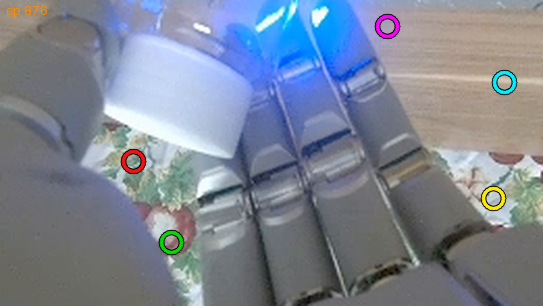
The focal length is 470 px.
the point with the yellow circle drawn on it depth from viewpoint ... 47.5 cm
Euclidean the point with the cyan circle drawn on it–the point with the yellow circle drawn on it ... 17.4 cm
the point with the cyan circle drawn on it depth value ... 34.1 cm
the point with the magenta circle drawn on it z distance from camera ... 29.6 cm
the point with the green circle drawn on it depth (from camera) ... 53.2 cm
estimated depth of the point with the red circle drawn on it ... 57.1 cm
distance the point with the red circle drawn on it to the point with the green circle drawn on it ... 10.6 cm
